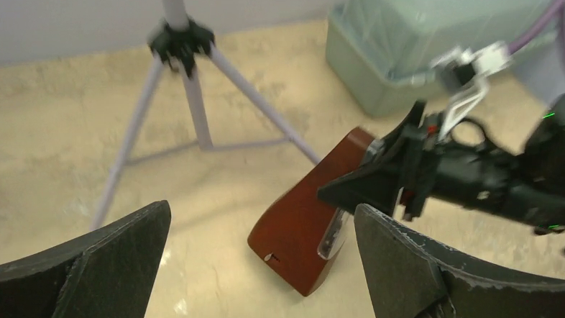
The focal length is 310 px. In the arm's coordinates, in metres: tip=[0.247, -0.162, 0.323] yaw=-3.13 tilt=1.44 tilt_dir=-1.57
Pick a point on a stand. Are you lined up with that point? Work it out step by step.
Stand: pixel (182, 40)
Going straight down, the gripper lands at: (253, 310)
Offset right in the image ~ -0.079 m
Offset up in the image ~ 0.194 m
Image right, in the arm's axes = (cos(yaw), sin(yaw)) = (cos(-3.13), sin(-3.13)) = (-1.000, -0.012)
Image up, in the arm's axes = (-sin(yaw), cos(yaw)) = (0.012, -1.000)
Move = offset right * image right + offset up * image up = -0.079 * (-1.000, -0.012) + 0.194 * (0.012, -1.000) = (0.081, -0.193) m
Target = tip + move = (0.247, -0.162) + (0.081, -0.193) = (0.328, -0.355) m
Distance to move = sqrt(0.081**2 + (-0.193)**2) = 0.209 m
Lined up (within 0.02 m)? 0.209 >= 0.02, so no
